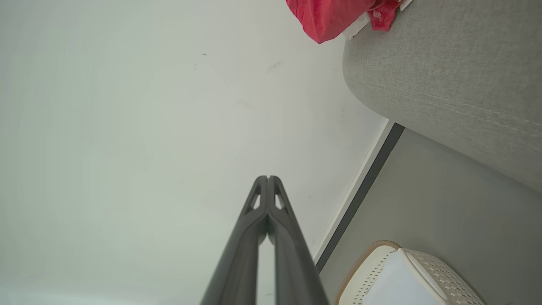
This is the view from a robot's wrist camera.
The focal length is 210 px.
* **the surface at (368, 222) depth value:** 0.693 m
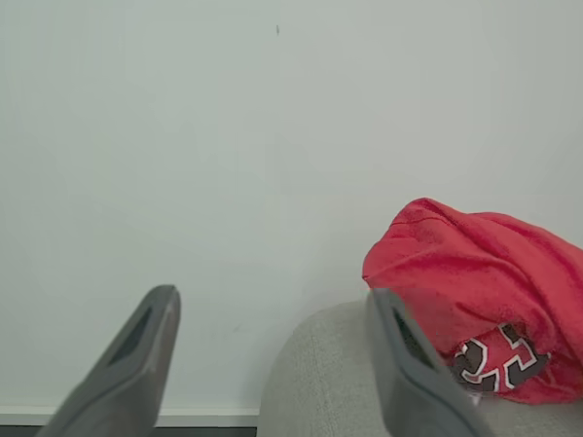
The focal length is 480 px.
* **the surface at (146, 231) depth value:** 0.593 m
